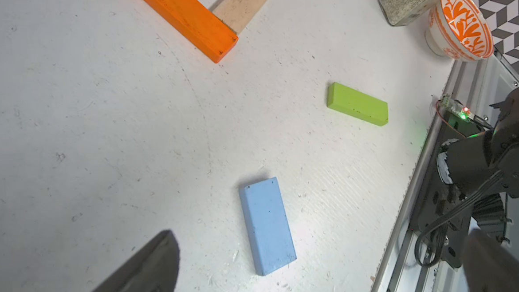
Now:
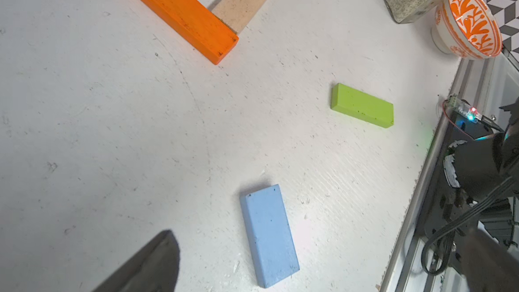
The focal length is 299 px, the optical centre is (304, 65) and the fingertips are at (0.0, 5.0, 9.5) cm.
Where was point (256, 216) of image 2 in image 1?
[254, 207]
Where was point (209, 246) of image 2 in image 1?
[209, 235]
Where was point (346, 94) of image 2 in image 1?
[342, 93]
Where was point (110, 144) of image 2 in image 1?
[115, 137]
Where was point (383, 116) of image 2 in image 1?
[378, 114]
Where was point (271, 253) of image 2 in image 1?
[269, 242]
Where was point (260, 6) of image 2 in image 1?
[259, 8]
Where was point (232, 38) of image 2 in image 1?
[232, 38]
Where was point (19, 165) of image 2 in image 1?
[29, 155]
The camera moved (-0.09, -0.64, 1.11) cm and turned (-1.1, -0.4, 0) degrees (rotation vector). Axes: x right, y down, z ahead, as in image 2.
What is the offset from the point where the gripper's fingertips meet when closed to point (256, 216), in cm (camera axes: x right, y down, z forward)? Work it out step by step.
In image 1: (254, 207)
Lens distortion: small
With the camera's turn undone = (254, 207) rotated by (1.1, 0.4, 0) degrees = (257, 200)
Disparity in y = 200 - 216 = -16 px
Pixels from centre = 200 - 65 = 135 px
Depth = (focal length * move down - pixels from centre * move ahead) / disparity = (299 * (-0.64) - 135 * 1.11) / (-16) = (-191.36 - 149.85) / (-16) = -341.21 / (-16) = 21.3 cm
Right of the camera ~ -3.5 cm
Down from the camera ~ 10.1 cm
Offset = (right, down, depth) - fingertips = (-3.5, 10.1, 21.3) - (0.0, 5.0, 9.5) = (-3.5, 5.1, 11.8) cm
Between the fingers? no
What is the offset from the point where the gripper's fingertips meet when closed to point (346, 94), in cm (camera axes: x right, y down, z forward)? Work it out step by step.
In image 1: (342, 93)
Lens distortion: small
With the camera's turn undone = (342, 93) rotated by (1.1, 0.4, 0) degrees = (344, 87)
Disparity in y = 87 - 94 = -7 px, too small to triangulate
Estimated depth ~ 30.6 cm
Right of the camera ~ 4.3 cm
Down from the camera ~ 2.8 cm
Offset = (right, down, depth) - fingertips = (4.3, 2.8, 30.6) - (0.0, 5.0, 9.5) = (4.3, -2.2, 21.1) cm
Between the fingers? no
